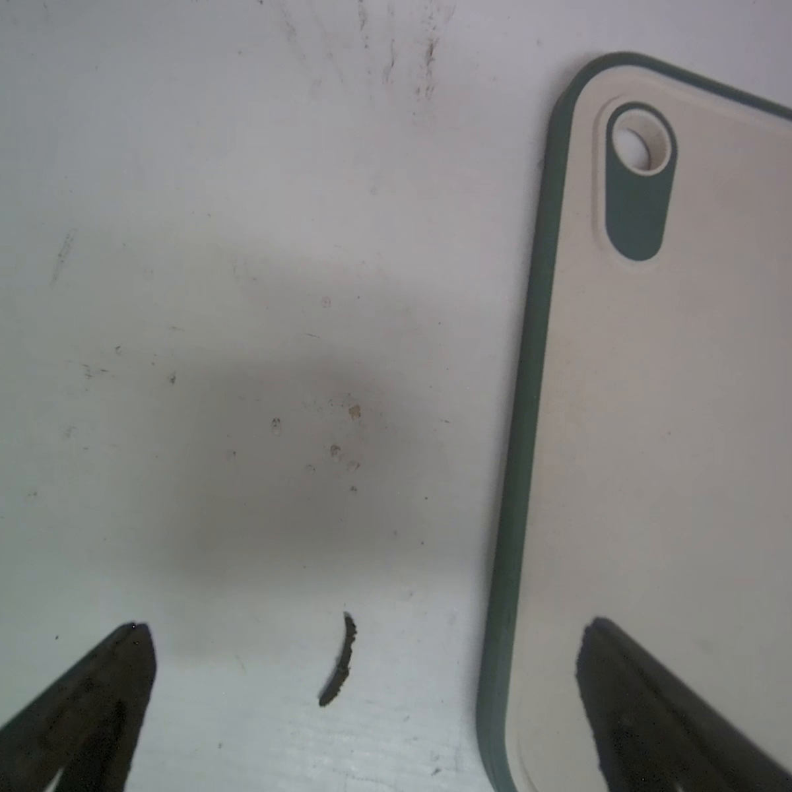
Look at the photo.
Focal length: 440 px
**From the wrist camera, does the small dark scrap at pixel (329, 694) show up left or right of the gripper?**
left

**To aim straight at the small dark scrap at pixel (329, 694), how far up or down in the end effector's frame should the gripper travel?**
0.055 m down

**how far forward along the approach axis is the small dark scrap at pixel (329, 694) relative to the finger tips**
about 0.022 m

